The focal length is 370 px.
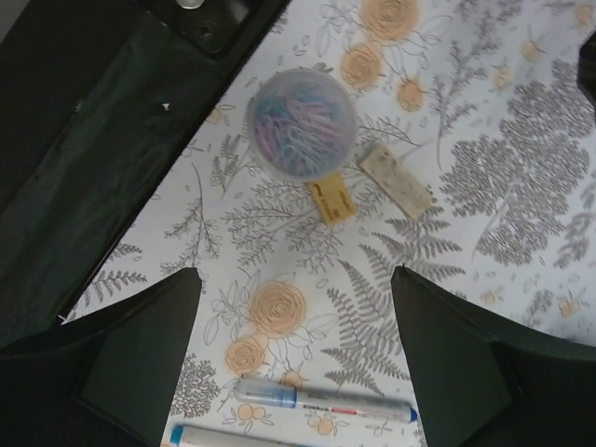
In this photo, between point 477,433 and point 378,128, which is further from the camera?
point 378,128

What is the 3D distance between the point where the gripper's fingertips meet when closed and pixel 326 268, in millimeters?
111

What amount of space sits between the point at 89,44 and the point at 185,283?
0.19m

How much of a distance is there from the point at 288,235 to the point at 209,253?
0.06 meters

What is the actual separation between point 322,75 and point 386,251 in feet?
0.43

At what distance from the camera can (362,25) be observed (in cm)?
24.2

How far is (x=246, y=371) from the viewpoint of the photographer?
260 mm

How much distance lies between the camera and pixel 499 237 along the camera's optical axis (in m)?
0.27

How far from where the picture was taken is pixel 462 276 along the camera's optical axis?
0.885 feet

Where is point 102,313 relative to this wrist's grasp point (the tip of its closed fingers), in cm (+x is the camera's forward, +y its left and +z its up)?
(-5.5, 4.9, -0.3)

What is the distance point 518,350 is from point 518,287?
0.25 metres

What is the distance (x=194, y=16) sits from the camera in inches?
8.95

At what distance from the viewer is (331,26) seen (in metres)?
0.24

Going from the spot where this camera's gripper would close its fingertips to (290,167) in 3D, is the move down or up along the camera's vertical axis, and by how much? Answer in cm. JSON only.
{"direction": "up", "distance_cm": 5.2}

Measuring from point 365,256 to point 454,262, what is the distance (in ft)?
0.22

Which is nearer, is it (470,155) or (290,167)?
(290,167)

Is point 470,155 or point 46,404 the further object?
point 470,155

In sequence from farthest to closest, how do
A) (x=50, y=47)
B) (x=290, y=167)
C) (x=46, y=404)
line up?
1. (x=50, y=47)
2. (x=290, y=167)
3. (x=46, y=404)

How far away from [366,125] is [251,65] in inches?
3.37

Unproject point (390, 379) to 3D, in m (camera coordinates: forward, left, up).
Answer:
(0.273, -0.069, -0.114)

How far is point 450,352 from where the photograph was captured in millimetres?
92

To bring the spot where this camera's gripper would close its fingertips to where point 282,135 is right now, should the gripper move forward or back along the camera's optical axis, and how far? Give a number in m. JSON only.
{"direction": "forward", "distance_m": 0.053}

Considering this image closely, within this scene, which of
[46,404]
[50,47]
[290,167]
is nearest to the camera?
[46,404]

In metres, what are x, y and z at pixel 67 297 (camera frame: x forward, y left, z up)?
(0.241, 0.154, -0.047)

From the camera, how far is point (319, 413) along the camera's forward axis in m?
0.27

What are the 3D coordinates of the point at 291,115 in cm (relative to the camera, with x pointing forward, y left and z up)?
(20.2, 0.4, 6.2)

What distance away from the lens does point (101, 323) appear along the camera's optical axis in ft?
0.29
